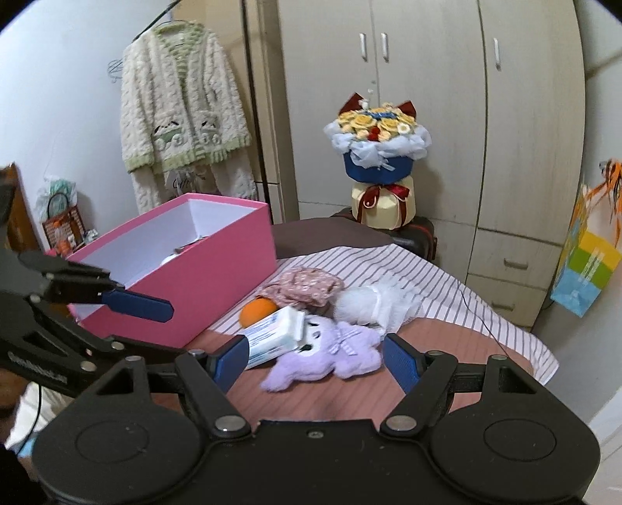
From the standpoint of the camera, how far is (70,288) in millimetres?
149

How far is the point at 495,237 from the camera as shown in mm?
835

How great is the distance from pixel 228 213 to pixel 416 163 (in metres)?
0.674

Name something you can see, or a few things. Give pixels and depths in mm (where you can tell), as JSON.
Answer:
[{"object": "pink box", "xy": [202, 283], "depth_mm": 321}, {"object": "striped sheet", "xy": [447, 295]}]

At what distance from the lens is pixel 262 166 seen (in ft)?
2.897

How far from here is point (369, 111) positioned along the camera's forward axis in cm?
66.3

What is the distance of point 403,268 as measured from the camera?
45.8cm

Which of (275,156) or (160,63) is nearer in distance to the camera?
(160,63)

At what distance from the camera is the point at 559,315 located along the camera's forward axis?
0.712 meters

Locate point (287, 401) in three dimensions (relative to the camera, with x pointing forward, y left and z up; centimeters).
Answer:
(25.3, 2.5, -11.9)

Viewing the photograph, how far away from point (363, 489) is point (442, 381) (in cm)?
4.6

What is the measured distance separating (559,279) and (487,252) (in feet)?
1.419

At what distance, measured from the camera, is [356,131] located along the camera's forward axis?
0.658 meters

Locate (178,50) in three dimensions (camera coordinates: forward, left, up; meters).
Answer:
(0.789, 0.534, 0.881)

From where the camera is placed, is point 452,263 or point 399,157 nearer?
point 399,157

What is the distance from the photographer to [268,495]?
0.037m

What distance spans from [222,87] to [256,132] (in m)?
0.407

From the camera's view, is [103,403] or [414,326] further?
[414,326]
